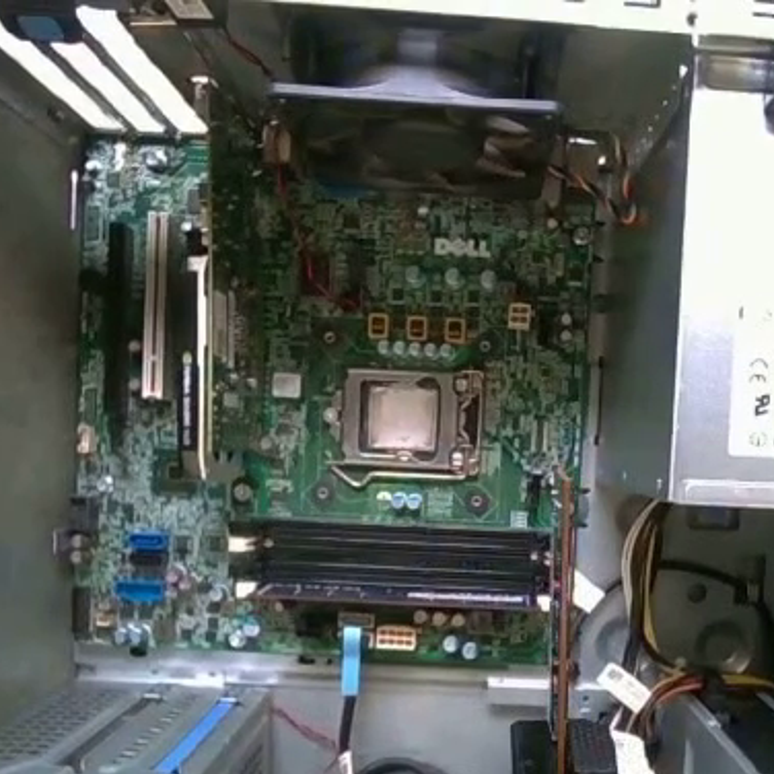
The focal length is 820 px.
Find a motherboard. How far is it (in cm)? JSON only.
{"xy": [334, 379], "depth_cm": 39.3}
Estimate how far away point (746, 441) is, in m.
0.26
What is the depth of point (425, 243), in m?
0.39
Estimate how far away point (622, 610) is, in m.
0.41
